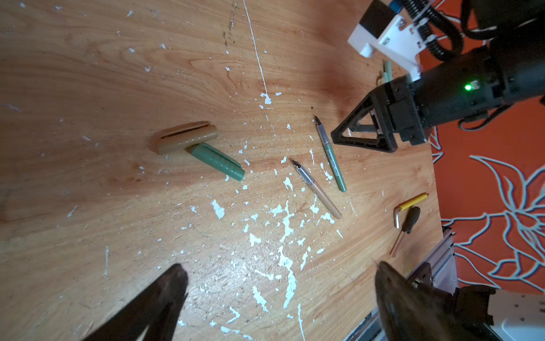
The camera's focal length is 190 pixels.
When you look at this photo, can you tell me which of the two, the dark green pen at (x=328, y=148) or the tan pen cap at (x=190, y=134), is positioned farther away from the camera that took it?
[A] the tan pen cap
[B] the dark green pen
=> [B] the dark green pen
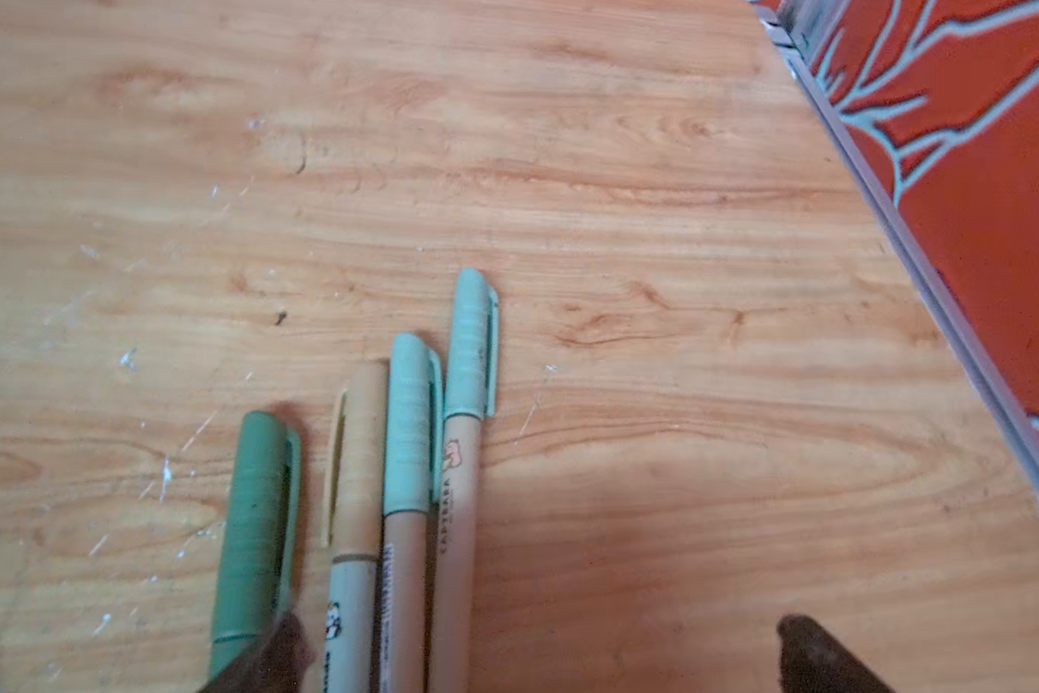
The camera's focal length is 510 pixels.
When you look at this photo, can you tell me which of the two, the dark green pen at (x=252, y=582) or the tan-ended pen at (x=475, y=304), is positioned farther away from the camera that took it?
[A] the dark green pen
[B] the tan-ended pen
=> [B] the tan-ended pen
